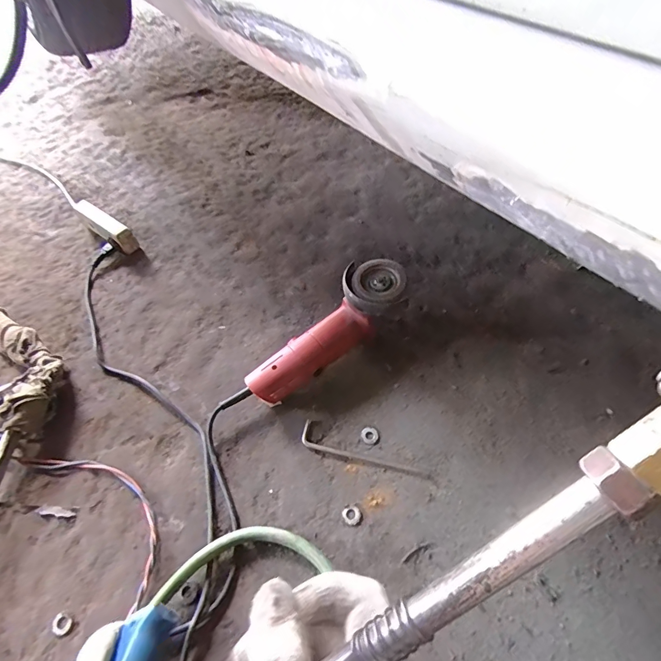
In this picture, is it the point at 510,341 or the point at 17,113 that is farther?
the point at 17,113

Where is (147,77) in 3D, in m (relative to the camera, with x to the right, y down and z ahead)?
(-0.493, -0.682, 1.077)

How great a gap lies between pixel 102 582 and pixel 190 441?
18.6cm

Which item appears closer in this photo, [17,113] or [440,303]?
[440,303]

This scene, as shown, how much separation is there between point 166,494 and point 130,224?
55.5 cm

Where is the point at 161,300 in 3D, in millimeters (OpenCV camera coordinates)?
(-301, -54, 711)

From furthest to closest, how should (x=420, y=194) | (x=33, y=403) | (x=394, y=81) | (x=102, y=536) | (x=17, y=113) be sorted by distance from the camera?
(x=17, y=113), (x=420, y=194), (x=33, y=403), (x=102, y=536), (x=394, y=81)

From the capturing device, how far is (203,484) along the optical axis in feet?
1.761

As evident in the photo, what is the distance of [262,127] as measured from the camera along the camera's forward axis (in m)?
0.960

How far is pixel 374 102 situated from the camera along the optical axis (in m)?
0.197

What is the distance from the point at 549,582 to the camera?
0.450m

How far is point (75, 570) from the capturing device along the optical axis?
0.493 meters

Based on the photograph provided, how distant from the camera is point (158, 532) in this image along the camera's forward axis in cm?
50.6

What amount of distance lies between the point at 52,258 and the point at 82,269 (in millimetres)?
76

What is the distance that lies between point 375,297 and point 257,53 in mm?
343

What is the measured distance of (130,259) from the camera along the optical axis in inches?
30.45

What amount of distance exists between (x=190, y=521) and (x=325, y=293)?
0.401m

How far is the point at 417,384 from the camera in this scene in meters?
0.596

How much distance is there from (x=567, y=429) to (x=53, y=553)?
2.284ft

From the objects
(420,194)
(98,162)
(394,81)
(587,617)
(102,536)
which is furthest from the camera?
(98,162)

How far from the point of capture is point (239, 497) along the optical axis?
528 mm

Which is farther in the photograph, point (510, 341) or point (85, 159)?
point (85, 159)

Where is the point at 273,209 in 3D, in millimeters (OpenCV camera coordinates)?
(-116, -250, 821)
